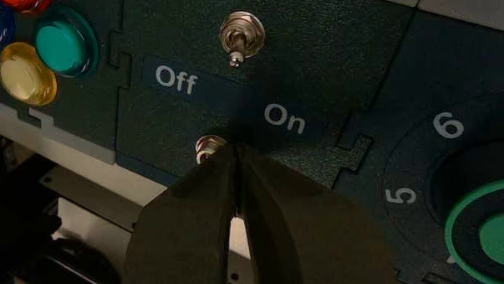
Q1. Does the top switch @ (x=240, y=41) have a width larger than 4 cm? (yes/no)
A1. No.

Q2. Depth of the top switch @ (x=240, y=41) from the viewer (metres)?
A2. Somewhere near 0.12 m.

